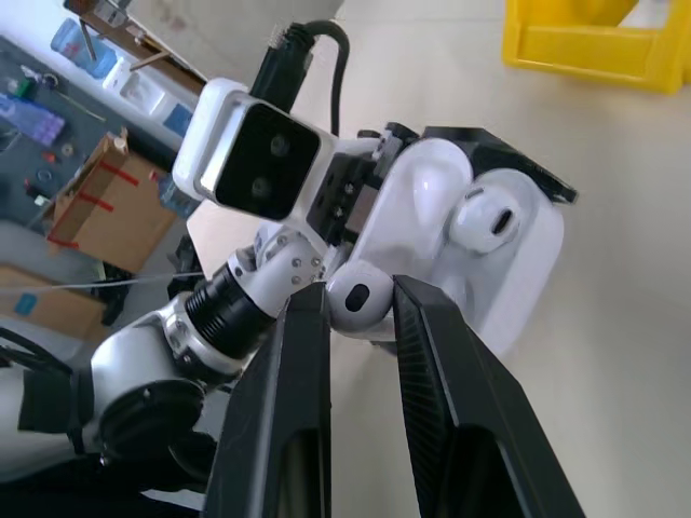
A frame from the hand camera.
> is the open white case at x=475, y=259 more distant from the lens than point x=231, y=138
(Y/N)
N.
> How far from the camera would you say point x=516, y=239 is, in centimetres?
11.8 centimetres.
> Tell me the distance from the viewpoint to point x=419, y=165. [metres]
0.123 metres.
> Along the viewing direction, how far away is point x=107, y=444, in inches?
10.4 inches.
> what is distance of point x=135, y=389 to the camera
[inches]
10.4 inches.
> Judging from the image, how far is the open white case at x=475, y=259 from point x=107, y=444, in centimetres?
25.8 centimetres.
